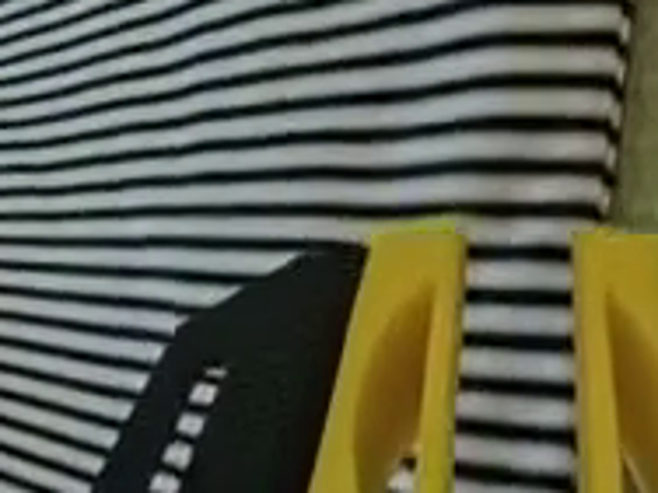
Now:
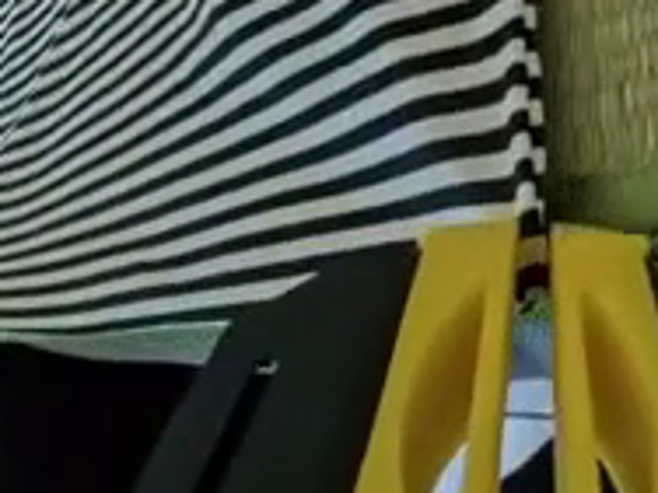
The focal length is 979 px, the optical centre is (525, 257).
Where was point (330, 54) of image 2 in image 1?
hidden
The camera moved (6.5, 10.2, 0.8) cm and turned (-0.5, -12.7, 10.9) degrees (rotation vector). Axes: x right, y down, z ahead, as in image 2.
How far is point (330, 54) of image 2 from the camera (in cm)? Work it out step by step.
In image 1: hidden, so can't triangulate
Depth by eye ≈ 28.1 cm
